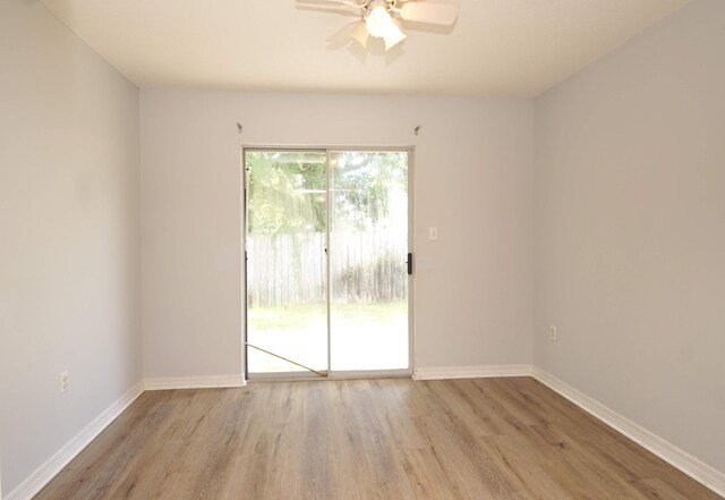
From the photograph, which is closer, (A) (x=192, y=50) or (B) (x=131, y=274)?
(A) (x=192, y=50)

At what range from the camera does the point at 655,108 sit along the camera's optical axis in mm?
2416

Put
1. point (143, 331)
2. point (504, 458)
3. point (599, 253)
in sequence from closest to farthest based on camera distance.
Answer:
point (504, 458)
point (599, 253)
point (143, 331)

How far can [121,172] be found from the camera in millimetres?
3098

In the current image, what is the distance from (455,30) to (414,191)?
4.68ft

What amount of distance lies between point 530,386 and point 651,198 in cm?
182

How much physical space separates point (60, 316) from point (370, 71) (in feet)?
8.45

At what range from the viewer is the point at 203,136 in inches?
136

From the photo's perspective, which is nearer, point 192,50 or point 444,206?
point 192,50

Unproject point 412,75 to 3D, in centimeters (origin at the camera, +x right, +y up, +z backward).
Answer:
(39, 134, -316)

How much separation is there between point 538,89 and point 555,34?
38.6 inches

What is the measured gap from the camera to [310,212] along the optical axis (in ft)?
12.0

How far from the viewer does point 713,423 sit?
2.08 m

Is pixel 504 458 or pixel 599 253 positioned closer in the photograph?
pixel 504 458

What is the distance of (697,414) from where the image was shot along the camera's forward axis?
217 centimetres

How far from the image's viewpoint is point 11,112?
194cm

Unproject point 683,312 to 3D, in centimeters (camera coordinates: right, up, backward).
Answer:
(176, -34, -224)

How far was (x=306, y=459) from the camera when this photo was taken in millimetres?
2354

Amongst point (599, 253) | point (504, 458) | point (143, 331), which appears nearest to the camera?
point (504, 458)

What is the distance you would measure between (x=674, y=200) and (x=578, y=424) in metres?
1.56

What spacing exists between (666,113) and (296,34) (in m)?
2.22

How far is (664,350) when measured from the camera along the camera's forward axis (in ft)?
7.76

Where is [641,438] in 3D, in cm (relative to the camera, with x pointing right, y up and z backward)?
(171, -115, -251)
